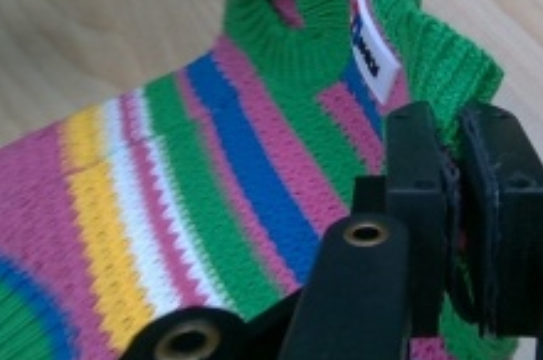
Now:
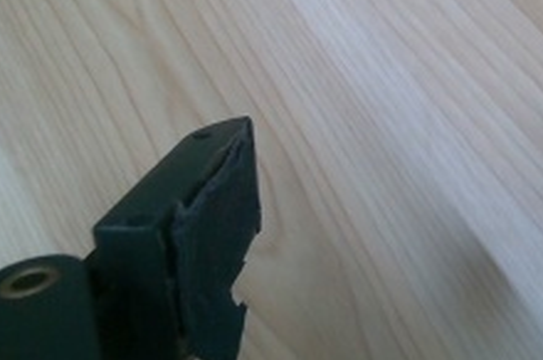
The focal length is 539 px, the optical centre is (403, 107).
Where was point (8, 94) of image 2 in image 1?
out of view
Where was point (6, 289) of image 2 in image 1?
on the gripper
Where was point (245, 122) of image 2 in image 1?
on the gripper
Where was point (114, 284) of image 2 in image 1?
on the gripper
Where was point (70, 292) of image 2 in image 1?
on the gripper
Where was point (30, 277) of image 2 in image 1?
on the gripper
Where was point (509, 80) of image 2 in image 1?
out of view
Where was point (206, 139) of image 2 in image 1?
on the gripper
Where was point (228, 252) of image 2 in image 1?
on the gripper
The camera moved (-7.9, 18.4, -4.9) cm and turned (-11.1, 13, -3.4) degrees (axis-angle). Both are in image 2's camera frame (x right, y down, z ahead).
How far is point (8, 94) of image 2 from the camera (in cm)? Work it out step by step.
Same point in image 1: out of view, so can't triangulate
Depth ≈ 12.7 cm
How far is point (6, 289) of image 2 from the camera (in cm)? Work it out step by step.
Same point in image 1: it moves with the camera, so can't triangulate
Depth ≈ 5.8 cm
